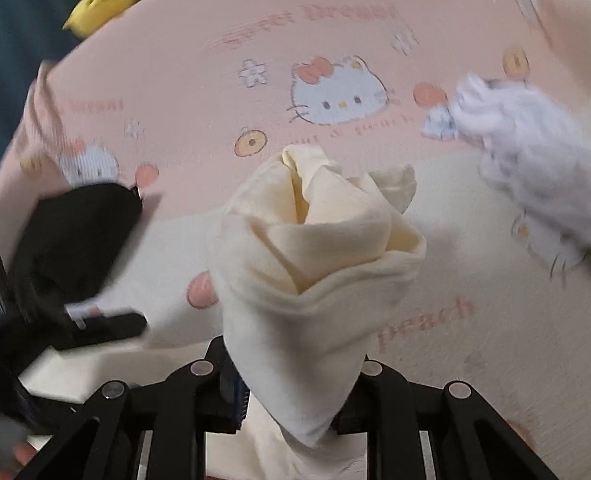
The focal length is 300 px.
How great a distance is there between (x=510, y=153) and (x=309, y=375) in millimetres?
354

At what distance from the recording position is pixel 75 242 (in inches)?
12.82

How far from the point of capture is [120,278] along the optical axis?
0.369m

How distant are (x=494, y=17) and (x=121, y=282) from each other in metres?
0.761

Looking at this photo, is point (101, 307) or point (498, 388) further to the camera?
point (101, 307)

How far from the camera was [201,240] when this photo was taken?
0.364 metres

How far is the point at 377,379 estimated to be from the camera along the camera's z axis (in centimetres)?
7.4

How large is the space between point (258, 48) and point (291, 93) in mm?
101

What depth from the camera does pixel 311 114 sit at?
482mm

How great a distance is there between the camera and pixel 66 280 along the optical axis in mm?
330

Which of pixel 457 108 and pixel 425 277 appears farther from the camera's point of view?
pixel 457 108

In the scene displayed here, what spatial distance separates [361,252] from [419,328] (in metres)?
0.172

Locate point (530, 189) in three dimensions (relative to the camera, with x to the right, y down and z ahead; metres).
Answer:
(0.247, -0.049, 0.236)

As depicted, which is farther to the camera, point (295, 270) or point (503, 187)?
point (503, 187)

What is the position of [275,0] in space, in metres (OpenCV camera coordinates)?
(-0.031, -0.393, 0.369)

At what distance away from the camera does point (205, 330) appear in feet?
0.882

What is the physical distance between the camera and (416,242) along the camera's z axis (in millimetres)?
79

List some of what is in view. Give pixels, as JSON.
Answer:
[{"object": "crumpled white garment", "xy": [543, 170]}]
